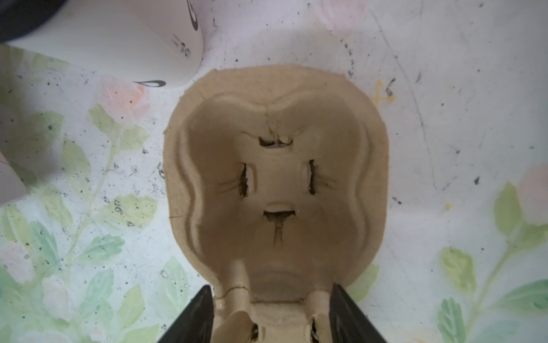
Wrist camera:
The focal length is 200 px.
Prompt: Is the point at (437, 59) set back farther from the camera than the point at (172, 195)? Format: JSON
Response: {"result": true}

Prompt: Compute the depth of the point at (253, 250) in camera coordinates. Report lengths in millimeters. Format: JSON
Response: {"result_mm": 118}

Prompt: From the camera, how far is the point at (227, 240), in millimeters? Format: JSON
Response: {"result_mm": 121}

